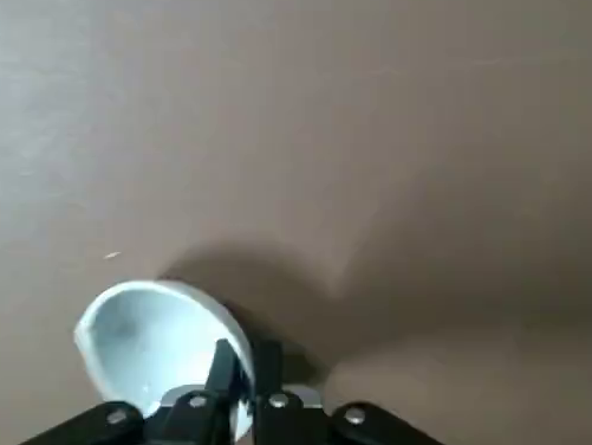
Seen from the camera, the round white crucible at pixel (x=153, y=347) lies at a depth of 17.2 cm.
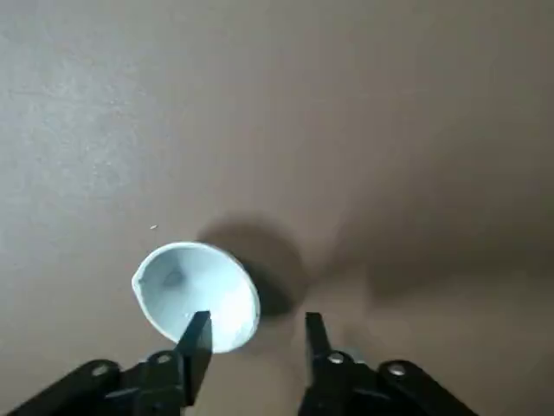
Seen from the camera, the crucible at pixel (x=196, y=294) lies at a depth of 18.5 cm.
